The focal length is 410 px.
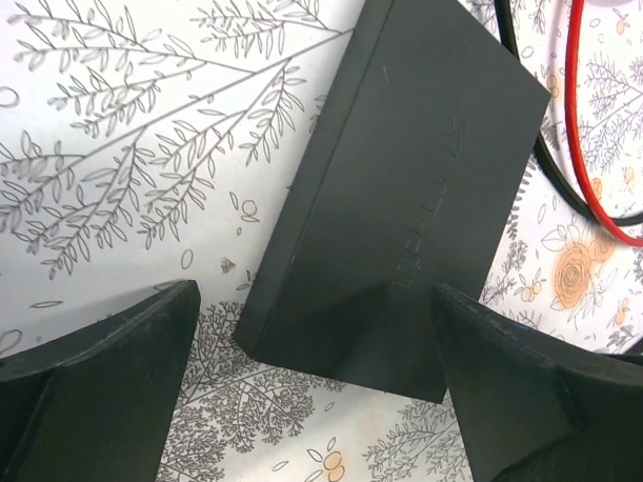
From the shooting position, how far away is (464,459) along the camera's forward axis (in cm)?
24.2

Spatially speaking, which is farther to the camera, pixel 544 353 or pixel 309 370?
pixel 309 370

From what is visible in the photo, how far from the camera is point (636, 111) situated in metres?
0.29

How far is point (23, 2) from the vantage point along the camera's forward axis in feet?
0.39

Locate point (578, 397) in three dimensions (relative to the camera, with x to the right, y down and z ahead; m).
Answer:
(0.042, 0.025, 0.066)

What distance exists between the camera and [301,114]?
16.6cm

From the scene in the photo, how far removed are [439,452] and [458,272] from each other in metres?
0.11

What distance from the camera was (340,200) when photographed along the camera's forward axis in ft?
0.50

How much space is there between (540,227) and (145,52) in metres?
0.23

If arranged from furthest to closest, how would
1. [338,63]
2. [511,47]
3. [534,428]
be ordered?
[511,47], [338,63], [534,428]

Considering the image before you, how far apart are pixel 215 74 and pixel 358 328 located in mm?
109

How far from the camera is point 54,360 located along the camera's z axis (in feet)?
0.25

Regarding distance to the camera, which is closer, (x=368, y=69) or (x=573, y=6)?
(x=368, y=69)

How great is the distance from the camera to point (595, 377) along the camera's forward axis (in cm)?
6.6

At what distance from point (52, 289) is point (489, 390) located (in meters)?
0.13

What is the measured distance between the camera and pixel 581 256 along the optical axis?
27.5 centimetres

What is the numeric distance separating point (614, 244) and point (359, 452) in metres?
0.23

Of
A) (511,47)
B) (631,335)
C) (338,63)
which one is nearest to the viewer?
(338,63)

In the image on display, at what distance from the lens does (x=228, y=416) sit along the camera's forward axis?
0.544 ft

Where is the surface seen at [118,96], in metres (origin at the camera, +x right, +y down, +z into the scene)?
(-0.067, -0.047, 0.134)

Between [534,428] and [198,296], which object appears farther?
[198,296]

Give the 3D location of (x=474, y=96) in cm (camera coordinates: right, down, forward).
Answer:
(6.5, -6.2, 17.6)

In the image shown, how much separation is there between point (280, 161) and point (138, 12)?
0.225ft
